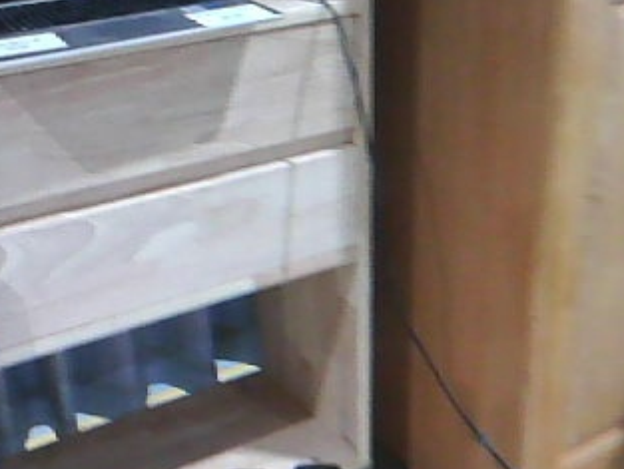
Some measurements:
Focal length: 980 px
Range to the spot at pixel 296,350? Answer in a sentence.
The range from the camera to the spot at pixel 296,350 is 59.3 in.

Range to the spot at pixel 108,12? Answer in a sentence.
The range from the camera to the spot at pixel 108,12 is 40.7 in.

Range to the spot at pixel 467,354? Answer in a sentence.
The range from the camera to the spot at pixel 467,354 is 53.0 in.

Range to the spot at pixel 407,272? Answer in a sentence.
The range from the camera to the spot at pixel 407,272 is 55.3 in.

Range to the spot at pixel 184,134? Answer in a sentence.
The range from the camera to the spot at pixel 184,134 is 41.9 in.

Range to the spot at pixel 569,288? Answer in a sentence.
The range from the camera to the spot at pixel 569,288 is 48.5 in.

